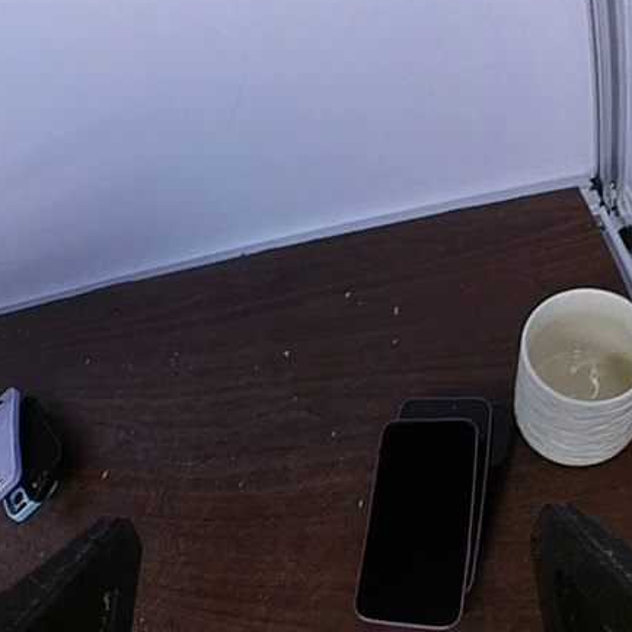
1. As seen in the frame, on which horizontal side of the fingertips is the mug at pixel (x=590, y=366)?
Right.
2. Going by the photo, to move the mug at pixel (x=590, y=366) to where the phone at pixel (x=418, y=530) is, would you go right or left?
Left.
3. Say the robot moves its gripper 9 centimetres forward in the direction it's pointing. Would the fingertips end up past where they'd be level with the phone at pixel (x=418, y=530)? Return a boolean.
False
